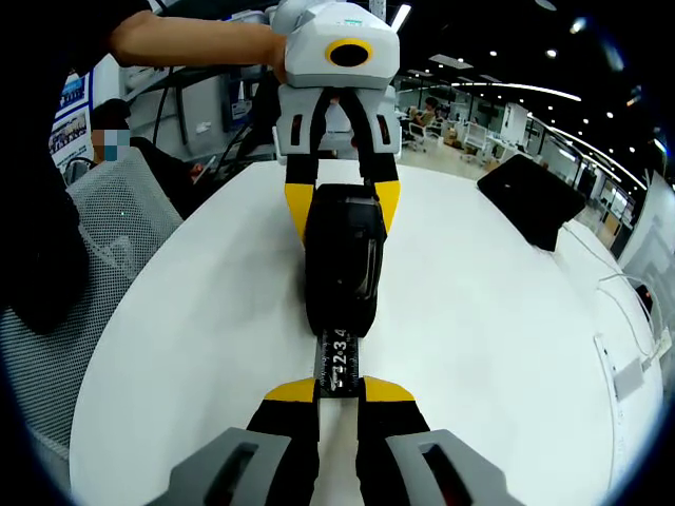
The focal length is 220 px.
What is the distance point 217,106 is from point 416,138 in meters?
3.33

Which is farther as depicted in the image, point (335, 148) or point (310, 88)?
point (335, 148)

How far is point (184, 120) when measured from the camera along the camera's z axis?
4.155 feet

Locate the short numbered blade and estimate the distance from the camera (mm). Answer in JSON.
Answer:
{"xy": [340, 362], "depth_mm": 127}

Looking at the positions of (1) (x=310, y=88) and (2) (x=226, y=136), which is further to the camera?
(2) (x=226, y=136)

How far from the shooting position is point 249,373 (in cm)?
13.0

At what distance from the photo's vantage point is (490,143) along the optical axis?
10.546ft

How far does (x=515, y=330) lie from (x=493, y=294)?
4.6 centimetres

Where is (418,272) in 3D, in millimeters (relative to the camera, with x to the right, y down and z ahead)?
(76, 4, 208)

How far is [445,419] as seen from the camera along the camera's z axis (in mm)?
108

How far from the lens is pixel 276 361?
0.455 ft

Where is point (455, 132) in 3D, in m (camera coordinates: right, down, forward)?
(2.475, -2.926, 3.687)

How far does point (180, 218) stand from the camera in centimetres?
28.3

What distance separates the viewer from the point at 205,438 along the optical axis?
0.09 m

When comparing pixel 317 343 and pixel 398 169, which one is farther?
pixel 398 169

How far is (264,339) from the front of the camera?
150mm

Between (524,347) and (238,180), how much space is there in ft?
1.65

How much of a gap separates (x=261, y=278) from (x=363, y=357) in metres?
0.12
